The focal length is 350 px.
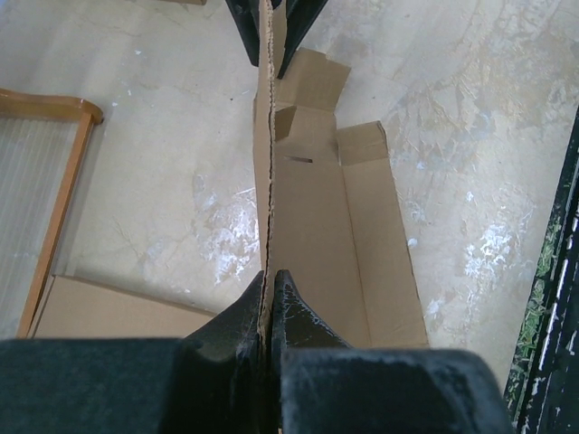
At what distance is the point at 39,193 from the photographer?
39.0 centimetres

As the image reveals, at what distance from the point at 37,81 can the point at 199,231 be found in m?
0.295

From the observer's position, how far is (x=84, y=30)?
43.8cm

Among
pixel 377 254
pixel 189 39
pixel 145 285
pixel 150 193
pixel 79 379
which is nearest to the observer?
pixel 79 379

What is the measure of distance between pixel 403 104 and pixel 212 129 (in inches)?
8.01

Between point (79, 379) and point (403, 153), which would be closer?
point (79, 379)

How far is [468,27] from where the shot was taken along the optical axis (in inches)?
14.65

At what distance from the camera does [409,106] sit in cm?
36.0

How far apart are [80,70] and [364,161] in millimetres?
360

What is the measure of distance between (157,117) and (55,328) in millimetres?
238

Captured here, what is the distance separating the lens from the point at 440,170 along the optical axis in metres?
0.340

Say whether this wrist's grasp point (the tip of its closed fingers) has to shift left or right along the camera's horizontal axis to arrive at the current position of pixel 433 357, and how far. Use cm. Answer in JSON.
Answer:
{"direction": "right", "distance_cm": 2.1}

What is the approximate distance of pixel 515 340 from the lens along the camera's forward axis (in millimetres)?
298

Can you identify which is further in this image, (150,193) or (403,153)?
(150,193)

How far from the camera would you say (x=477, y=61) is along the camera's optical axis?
14.25 inches

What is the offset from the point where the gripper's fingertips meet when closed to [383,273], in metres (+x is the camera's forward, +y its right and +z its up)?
(0.175, 0.090, -0.024)

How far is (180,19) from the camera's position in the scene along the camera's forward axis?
42.3 cm

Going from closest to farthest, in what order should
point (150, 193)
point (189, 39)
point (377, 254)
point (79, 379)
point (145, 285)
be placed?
point (79, 379) < point (377, 254) < point (145, 285) < point (150, 193) < point (189, 39)

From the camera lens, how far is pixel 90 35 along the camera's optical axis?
0.435m

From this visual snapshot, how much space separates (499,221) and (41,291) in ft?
1.441

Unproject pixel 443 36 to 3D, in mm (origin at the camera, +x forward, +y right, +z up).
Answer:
(373, 160, 197)

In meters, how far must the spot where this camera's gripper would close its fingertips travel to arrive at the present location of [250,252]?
0.200

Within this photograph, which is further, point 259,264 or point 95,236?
point 95,236

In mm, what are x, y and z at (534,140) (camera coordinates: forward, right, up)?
(336, 232, 77)

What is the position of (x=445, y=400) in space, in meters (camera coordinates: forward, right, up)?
(0.030, 0.013, -0.015)

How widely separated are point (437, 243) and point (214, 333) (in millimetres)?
286

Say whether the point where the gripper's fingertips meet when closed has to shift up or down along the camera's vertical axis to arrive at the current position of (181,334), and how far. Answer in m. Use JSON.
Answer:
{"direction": "down", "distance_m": 0.075}
